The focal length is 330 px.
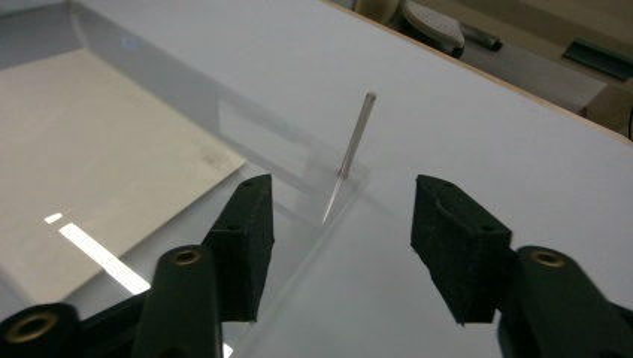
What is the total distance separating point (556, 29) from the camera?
3.559ft

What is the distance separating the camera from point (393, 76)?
329 millimetres

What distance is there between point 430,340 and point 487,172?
152mm

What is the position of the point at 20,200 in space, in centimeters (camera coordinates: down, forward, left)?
(1.2, 17.8, 16.4)

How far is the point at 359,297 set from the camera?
0.176 meters

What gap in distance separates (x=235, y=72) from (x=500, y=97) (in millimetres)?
273

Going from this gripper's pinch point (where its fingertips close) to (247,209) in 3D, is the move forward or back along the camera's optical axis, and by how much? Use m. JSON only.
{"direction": "back", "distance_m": 0.031}

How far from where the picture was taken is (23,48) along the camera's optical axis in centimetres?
26.0

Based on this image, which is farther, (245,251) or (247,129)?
(247,129)

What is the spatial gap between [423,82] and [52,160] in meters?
0.315

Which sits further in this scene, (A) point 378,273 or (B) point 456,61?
(B) point 456,61

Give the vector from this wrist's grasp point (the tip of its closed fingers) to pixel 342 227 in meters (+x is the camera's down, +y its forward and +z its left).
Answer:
(0.024, 0.091, -0.008)

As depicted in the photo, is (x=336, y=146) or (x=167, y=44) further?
(x=167, y=44)

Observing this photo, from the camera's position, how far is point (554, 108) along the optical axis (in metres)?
0.381

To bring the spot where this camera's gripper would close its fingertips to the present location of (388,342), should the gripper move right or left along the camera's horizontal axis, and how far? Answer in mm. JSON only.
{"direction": "right", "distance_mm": 28}

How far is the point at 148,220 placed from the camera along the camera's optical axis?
18.4 cm

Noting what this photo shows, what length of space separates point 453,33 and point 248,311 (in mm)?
1861

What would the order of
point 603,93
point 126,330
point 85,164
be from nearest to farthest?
1. point 126,330
2. point 85,164
3. point 603,93

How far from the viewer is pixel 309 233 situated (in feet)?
0.644

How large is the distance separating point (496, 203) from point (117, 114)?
11.23 inches

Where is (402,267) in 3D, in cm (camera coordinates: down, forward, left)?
(5.3, 19.3, -5.1)

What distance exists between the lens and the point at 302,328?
0.161 m

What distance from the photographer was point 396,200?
22.5cm

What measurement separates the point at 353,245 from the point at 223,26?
27.1 centimetres

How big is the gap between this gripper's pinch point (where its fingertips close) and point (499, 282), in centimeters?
5.4

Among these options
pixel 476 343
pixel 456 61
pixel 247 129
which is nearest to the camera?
pixel 476 343

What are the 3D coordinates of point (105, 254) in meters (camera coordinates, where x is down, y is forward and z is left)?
(0.039, 0.167, 0.109)
